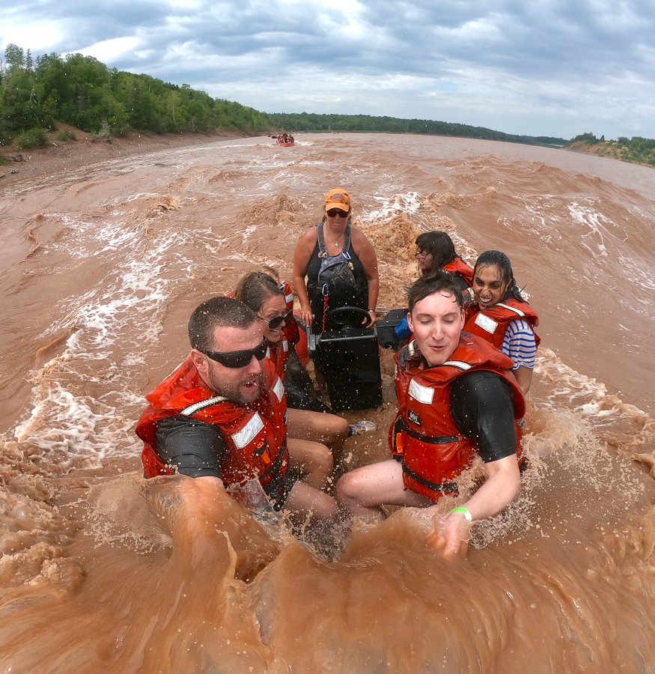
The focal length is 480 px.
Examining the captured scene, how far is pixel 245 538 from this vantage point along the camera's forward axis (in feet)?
6.38

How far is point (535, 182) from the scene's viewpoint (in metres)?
14.2

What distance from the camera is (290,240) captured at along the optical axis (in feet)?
28.7

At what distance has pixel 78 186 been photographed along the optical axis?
48.0ft

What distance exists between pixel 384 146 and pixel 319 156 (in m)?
6.64

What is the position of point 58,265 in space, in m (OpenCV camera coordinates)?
(-4.55, -1.21, 8.11)

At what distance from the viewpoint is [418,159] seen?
1905cm

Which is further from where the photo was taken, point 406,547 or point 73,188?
point 73,188

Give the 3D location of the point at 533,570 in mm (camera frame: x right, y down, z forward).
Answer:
(848, 961, 1979)

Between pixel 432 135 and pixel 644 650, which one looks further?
pixel 432 135

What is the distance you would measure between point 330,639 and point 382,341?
7.92ft

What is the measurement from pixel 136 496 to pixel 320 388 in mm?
2249

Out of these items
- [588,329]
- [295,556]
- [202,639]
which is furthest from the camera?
[588,329]

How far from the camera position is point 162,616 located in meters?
1.67

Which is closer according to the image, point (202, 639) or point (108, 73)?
point (202, 639)

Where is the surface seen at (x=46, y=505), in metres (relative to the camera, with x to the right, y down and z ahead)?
(-1.64, 0.98, 2.79)

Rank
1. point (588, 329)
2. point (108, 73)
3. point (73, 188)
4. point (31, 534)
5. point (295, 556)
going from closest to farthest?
point (295, 556) < point (31, 534) < point (588, 329) < point (73, 188) < point (108, 73)

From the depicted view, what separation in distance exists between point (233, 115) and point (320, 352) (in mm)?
58127

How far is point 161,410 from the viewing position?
7.27 feet

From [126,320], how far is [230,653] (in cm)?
547

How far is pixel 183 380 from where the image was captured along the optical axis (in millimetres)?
2332

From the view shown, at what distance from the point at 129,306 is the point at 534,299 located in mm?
5823

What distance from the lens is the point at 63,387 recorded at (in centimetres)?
469
